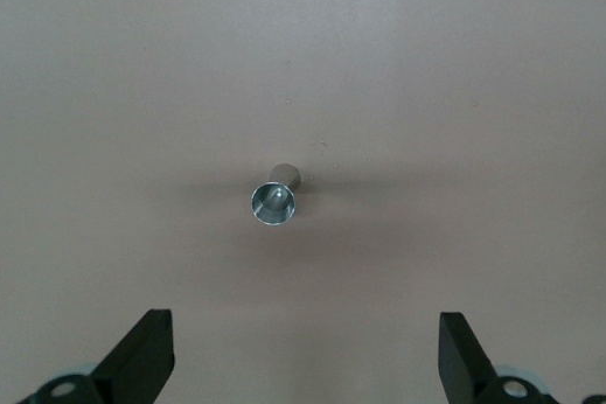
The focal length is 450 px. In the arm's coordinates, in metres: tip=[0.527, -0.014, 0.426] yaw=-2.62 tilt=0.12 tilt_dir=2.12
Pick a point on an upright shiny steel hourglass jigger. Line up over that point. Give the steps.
Upright shiny steel hourglass jigger: pixel (273, 199)
Going straight down, the gripper lands at: (327, 127)
Gap right in the image ~ -0.061 m
Gap up in the image ~ -0.064 m
Image right, in the arm's axes = (cos(yaw), sin(yaw)) = (cos(-2.62), sin(-2.62)) = (-0.867, -0.498)
Image up, in the arm's axes = (-sin(yaw), cos(yaw)) = (0.498, -0.867)
Move = gap right * image right + gap up * image up = -0.061 * (-0.867, -0.498) + (-0.064) * (0.498, -0.867) = (0.021, 0.086) m
Target = tip + move = (0.527, -0.014) + (0.021, 0.086) = (0.548, 0.072) m
Distance to move = sqrt(0.021**2 + 0.086**2) = 0.089 m
Already lined up (within 0.02 m)? 0.089 >= 0.02, so no
